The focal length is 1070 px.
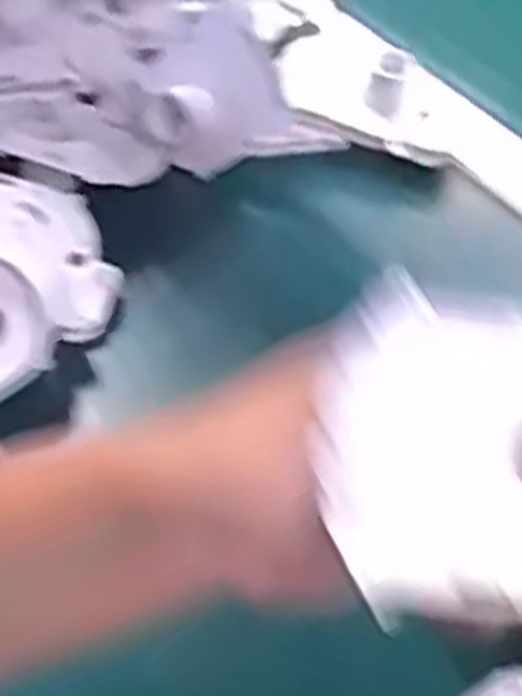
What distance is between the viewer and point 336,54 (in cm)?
61.8

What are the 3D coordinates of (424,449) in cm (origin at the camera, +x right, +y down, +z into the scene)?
(3.7, 2.3, 24.4)

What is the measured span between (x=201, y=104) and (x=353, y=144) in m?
0.08

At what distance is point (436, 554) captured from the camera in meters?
0.24

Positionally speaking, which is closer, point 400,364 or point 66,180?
point 400,364

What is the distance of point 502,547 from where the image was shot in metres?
0.24

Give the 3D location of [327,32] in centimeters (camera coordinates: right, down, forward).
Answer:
(3.9, -18.7, 62.9)

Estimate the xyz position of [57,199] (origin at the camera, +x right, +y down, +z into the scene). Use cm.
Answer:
(-9.4, -6.9, 50.8)

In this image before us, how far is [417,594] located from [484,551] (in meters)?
0.02

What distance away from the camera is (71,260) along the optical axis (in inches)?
20.15

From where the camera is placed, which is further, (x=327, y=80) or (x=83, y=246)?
(x=327, y=80)

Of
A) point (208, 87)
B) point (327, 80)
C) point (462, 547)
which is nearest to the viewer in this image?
point (462, 547)

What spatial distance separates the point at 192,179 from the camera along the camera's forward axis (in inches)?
21.58

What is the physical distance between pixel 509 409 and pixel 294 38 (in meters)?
0.38

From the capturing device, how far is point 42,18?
54.5 cm

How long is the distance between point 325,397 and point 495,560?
53 millimetres

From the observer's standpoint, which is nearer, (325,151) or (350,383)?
(350,383)

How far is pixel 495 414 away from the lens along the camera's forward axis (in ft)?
0.81

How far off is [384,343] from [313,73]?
37.7 cm

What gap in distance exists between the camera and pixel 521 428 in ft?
0.80

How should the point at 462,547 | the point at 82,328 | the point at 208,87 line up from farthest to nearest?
the point at 208,87, the point at 82,328, the point at 462,547

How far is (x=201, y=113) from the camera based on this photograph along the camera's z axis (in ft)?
1.79

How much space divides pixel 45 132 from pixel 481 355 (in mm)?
364
